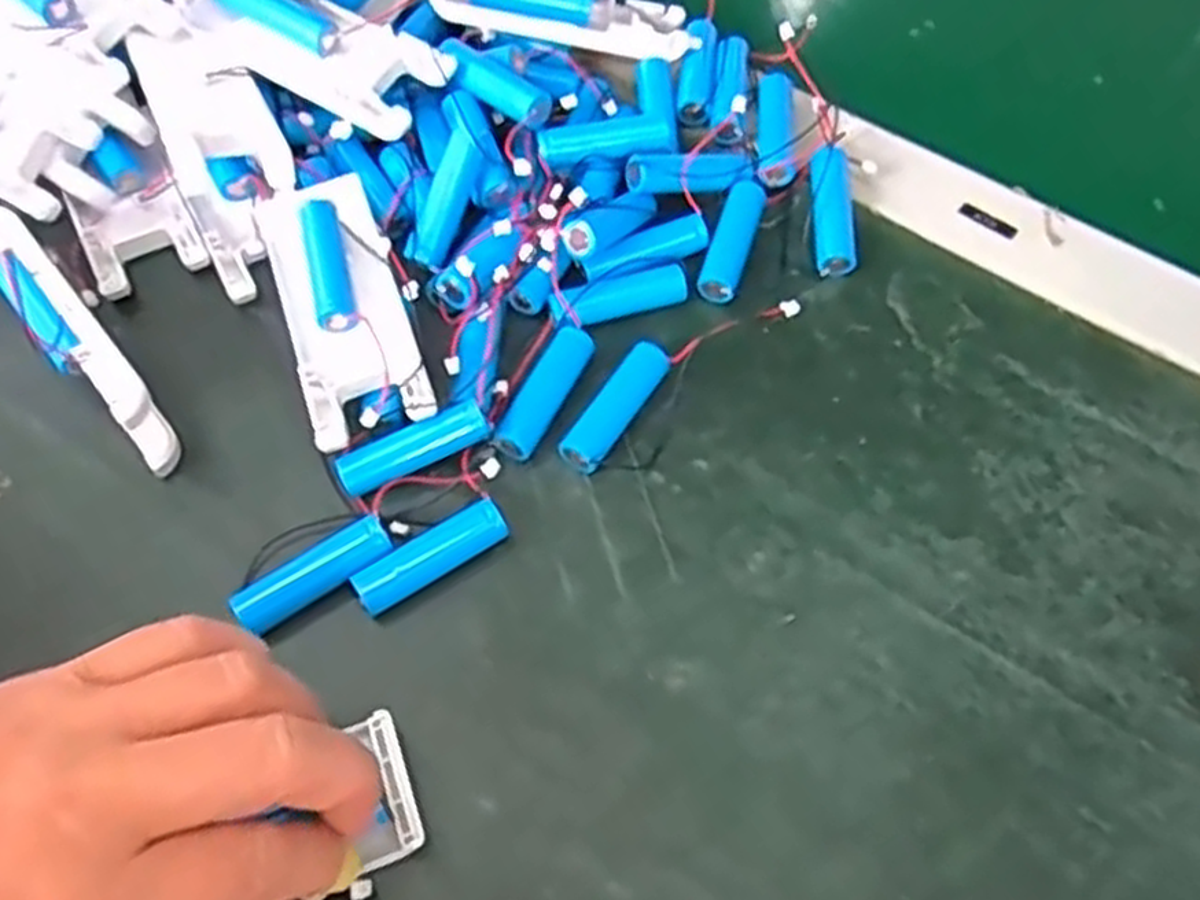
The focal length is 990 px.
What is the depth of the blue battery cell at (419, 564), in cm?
31.4
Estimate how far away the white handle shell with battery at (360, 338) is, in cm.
34.5
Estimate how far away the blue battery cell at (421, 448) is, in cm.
32.5
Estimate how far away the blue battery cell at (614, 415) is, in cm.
34.1
